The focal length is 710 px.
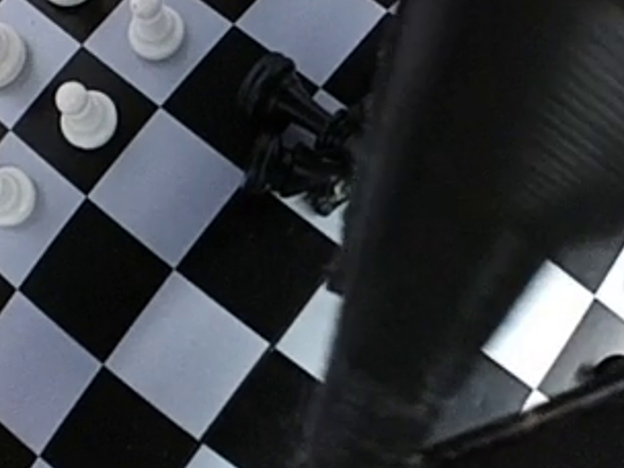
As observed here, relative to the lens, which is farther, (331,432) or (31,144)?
(31,144)

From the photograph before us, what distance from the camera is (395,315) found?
0.048 meters

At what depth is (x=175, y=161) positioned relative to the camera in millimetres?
187

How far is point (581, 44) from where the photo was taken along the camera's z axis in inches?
1.07

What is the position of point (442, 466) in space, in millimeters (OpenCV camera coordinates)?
(14, 26, 74)

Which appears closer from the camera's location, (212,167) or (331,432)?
(331,432)

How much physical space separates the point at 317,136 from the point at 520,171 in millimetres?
147

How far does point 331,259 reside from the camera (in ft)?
0.605

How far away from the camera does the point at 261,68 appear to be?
0.572 feet

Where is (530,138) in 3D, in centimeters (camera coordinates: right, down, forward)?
(1.0, -0.5, 3.2)

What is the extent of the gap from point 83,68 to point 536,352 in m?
0.149

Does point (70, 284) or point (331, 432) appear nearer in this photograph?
point (331, 432)

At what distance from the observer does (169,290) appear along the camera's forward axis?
18.2 centimetres

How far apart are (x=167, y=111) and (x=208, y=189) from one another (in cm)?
2.5

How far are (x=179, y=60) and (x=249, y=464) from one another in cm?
11.1

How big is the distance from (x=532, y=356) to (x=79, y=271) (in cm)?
12.4

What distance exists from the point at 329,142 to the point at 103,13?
0.079m

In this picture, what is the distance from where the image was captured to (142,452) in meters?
0.175

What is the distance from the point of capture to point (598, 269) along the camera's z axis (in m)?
0.187

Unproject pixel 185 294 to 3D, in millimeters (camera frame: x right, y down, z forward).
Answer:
(-33, 16, 182)

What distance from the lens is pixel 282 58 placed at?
0.178 metres
